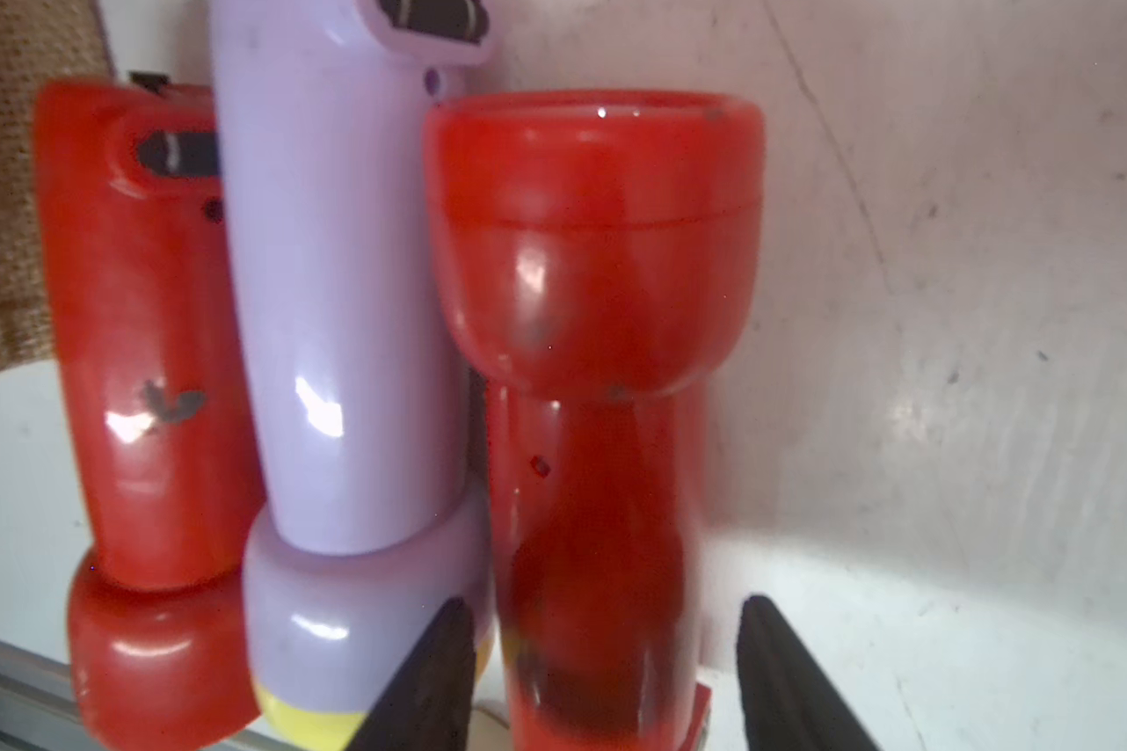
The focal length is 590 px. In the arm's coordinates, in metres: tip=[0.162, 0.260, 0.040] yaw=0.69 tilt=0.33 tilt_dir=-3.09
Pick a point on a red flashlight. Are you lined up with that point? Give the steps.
Red flashlight: pixel (591, 279)
Where the gripper would land: (612, 631)
Error right in the picture ≈ 0.002 m
Error up in the picture ≈ 0.058 m
Picture right, in the arm's axes = (cos(yaw), sin(yaw)) = (cos(0.69), sin(0.69)) = (0.771, 0.637)
Picture up, in the arm's axes = (-sin(yaw), cos(yaw)) = (-0.637, 0.771)
Move = error right × picture right + error up × picture up = 0.002 × (0.771, 0.637) + 0.058 × (-0.637, 0.771) = (-0.035, 0.046) m
New position = tip + move = (0.162, 0.260) + (-0.035, 0.046) = (0.127, 0.306) m
Distance to move = √((-0.035)² + 0.046²) = 0.058 m
Lined up (within 0.02 m)? 0.058 ≥ 0.02, so no
